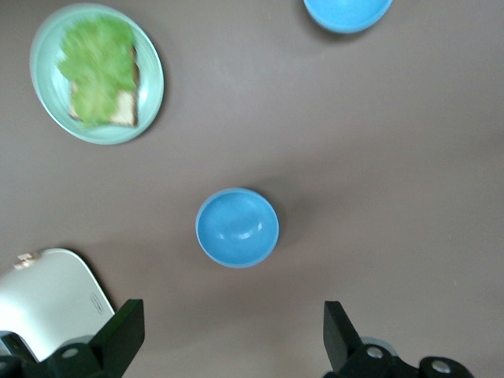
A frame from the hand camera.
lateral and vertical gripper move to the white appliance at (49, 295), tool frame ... Left by 12.0 inches, down by 4.8 inches.
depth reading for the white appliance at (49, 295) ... 18.2 inches.
